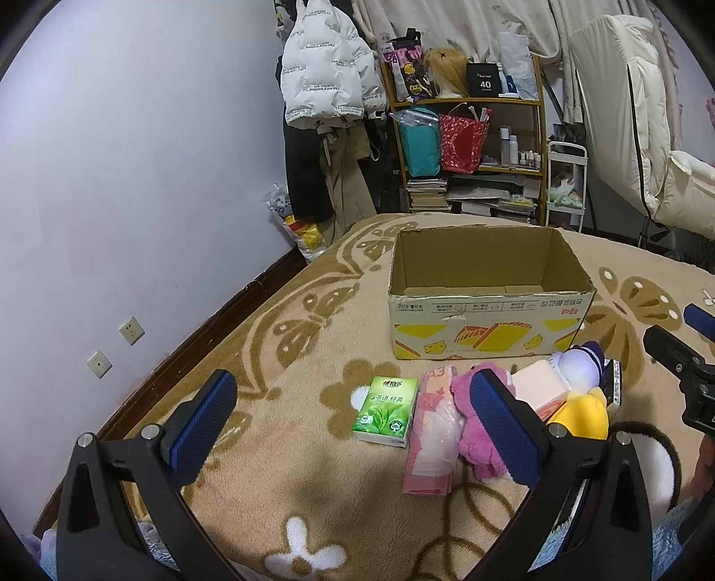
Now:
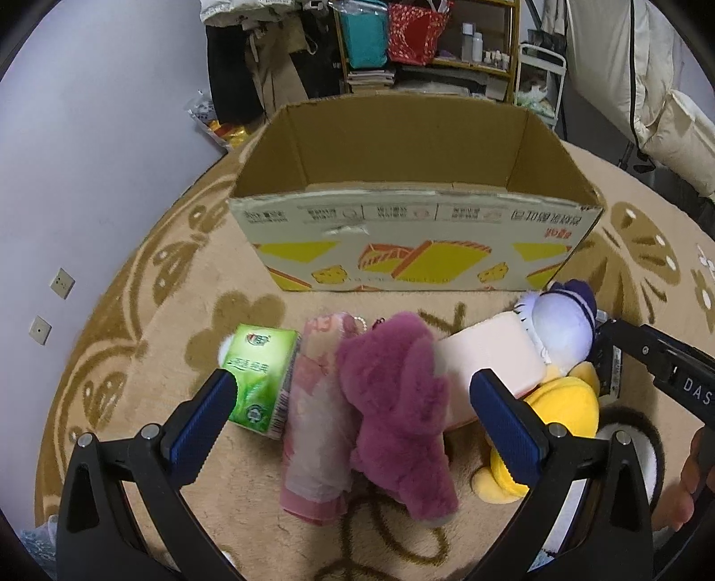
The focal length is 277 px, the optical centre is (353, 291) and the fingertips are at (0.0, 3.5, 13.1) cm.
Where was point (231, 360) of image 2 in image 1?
[374, 397]
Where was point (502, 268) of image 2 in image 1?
[538, 338]
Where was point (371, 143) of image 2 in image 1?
[453, 260]
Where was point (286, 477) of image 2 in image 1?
[413, 467]
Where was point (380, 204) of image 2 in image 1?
[475, 303]
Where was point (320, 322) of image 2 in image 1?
[436, 371]
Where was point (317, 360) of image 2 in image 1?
[436, 392]
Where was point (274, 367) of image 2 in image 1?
[406, 399]
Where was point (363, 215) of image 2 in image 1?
[465, 309]
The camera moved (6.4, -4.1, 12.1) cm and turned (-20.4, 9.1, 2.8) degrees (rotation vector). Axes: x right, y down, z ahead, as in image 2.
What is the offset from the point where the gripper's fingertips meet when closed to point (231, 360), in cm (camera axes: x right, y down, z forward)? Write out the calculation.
Same point in image 1: (374, 397)
Lens distortion: too large to triangulate
Depth by eye ≈ 17.7 cm
Right of the camera ≈ -8.6 cm
Down from the camera ≈ 4.9 cm
From the fingertips = (right, down, depth) - fingertips = (-8.6, 4.9, 17.7) - (0.0, 3.5, 13.1) = (-8.6, 1.4, 4.6) cm
Is that point where the fingertips would close? no
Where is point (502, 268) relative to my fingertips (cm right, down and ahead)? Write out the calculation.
Same point in image 1: (538, 338)
Lens distortion: too large to triangulate
Depth by eye ≈ 18.7 cm
Right of the camera ≈ 11.2 cm
Down from the camera ≈ -1.8 cm
From the fingertips = (right, down, depth) - fingertips = (11.2, -1.8, 18.7) - (0.0, 3.5, 13.1) = (11.2, -5.3, 5.6) cm
Is that point where the fingertips would close? no
